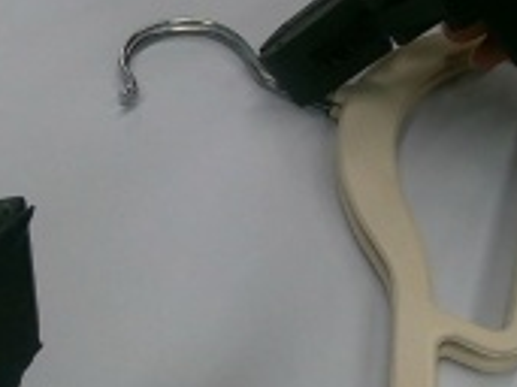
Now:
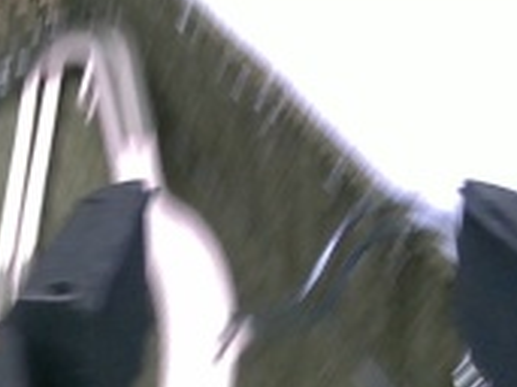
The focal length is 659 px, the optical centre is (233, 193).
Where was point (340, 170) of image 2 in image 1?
out of view
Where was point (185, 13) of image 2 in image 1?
out of view
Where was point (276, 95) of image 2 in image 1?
out of view
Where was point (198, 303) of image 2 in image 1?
out of view
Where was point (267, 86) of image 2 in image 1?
out of view
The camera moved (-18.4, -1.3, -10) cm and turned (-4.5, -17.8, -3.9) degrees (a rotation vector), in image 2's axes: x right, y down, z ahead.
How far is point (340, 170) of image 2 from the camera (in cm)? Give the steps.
Match in image 1: out of view, so can't triangulate
Depth ~ 18.8 cm
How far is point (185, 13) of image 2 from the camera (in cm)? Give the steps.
Match in image 1: out of view, so can't triangulate
Depth ~ 23.2 cm
